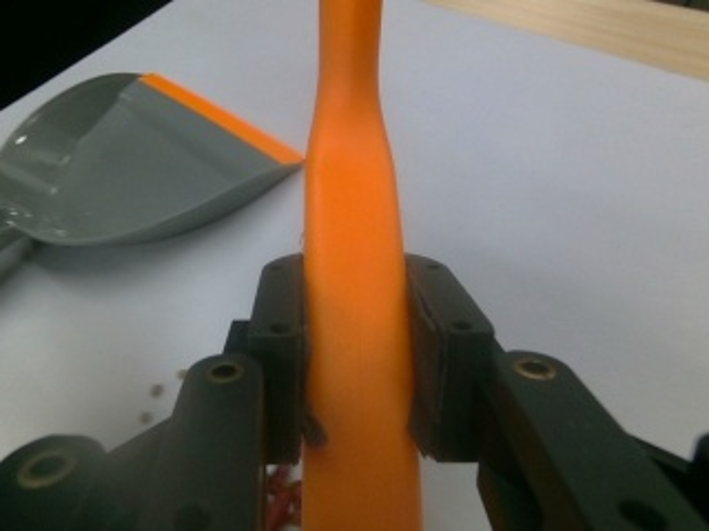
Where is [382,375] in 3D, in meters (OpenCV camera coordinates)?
(0.005, 0.019, 0.085)

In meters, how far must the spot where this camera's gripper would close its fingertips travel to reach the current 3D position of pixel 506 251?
0.15

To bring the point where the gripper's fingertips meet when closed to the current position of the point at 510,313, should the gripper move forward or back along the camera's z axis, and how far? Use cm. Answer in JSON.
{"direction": "forward", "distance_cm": 11.0}

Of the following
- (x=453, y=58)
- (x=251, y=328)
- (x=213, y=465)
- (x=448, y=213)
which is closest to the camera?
(x=213, y=465)

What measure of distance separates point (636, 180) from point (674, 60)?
134 millimetres

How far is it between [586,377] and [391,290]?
0.486 feet

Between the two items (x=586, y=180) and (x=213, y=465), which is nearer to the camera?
(x=213, y=465)

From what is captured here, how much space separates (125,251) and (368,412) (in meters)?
0.23

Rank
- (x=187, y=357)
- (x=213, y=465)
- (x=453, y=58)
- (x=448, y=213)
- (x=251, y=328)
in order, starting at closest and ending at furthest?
(x=213, y=465) < (x=251, y=328) < (x=187, y=357) < (x=448, y=213) < (x=453, y=58)

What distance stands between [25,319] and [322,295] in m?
0.24

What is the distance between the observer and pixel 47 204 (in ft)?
0.93

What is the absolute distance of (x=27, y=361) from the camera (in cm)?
23.5

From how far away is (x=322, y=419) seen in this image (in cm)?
8.2

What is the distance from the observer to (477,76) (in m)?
0.32

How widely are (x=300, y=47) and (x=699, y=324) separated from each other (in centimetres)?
30.5

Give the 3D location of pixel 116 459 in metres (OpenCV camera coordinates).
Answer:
(-0.031, 0.026, 0.061)

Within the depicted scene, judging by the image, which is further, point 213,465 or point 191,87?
point 191,87

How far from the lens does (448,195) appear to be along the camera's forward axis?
26.5 cm

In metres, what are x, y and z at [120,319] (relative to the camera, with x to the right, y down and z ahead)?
(-0.124, 0.029, 0.244)

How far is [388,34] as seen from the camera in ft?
1.17

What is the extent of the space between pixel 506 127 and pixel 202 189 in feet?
0.60

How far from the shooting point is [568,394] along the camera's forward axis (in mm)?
66

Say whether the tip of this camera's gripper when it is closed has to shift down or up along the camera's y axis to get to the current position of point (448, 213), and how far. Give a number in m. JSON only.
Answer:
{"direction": "up", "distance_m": 0.034}

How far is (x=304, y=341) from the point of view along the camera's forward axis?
0.08 metres

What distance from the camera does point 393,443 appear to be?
8.1 centimetres

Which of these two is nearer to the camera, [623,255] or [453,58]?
[623,255]

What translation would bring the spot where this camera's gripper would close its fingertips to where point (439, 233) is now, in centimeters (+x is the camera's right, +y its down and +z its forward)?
(4.5, -2.3, 13.9)
